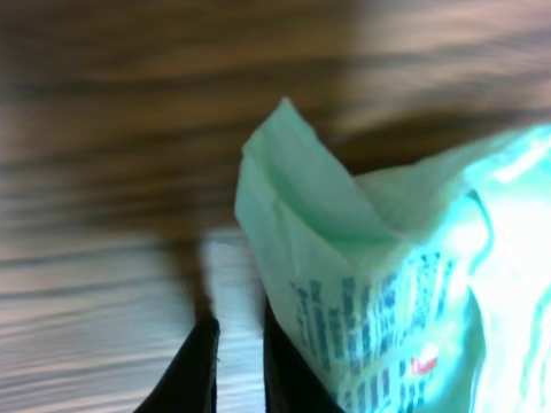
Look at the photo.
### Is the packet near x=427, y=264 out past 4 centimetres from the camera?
yes

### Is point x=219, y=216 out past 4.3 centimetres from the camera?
yes

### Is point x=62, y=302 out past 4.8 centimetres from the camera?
yes

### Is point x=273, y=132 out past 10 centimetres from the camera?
no

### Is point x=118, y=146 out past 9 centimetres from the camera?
no

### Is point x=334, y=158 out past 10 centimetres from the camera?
no

